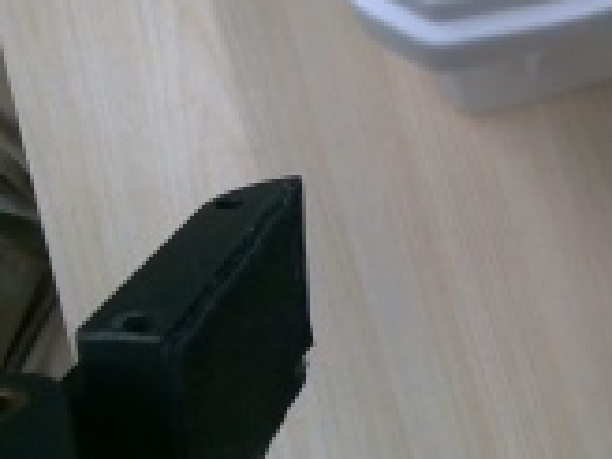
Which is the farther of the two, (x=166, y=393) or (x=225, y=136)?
(x=225, y=136)

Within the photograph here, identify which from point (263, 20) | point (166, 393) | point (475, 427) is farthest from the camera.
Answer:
point (263, 20)

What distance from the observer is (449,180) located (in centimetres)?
28.9

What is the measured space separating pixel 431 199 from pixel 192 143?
89mm

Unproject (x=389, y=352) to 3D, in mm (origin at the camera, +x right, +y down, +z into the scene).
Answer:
(30, 43, 290)

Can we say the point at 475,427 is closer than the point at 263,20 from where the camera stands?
Yes

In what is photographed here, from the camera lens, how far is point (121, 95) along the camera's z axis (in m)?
0.317

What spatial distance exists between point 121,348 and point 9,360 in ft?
1.206

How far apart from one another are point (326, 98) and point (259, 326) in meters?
0.221

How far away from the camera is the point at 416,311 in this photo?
0.949 feet

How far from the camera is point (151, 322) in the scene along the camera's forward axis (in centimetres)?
7.4

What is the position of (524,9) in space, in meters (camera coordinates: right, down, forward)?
(0.042, -0.043, 0.150)

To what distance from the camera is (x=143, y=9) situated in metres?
0.317

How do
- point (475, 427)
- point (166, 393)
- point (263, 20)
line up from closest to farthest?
1. point (166, 393)
2. point (475, 427)
3. point (263, 20)

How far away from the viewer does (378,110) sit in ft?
0.972

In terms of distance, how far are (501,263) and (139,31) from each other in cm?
15.8

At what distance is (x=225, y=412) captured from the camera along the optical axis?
0.264 feet

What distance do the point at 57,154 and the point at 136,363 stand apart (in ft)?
0.859

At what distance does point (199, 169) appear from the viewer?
1.013 feet

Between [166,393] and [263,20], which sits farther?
[263,20]

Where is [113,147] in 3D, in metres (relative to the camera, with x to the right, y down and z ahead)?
(-0.067, -0.030, 0.316)

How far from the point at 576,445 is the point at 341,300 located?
0.097m

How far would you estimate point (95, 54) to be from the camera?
320 millimetres
